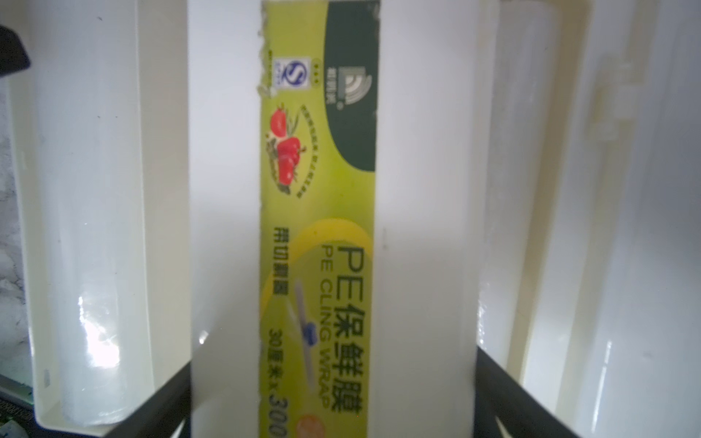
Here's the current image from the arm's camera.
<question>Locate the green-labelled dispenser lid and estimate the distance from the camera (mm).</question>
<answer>(318, 190), 59 millimetres</answer>
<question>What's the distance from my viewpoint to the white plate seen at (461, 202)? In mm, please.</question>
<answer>I'd need a view that shows the white plate, and this one doesn't.</answer>
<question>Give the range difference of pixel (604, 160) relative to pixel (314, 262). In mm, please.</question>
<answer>Roughly 52 millimetres.</answer>
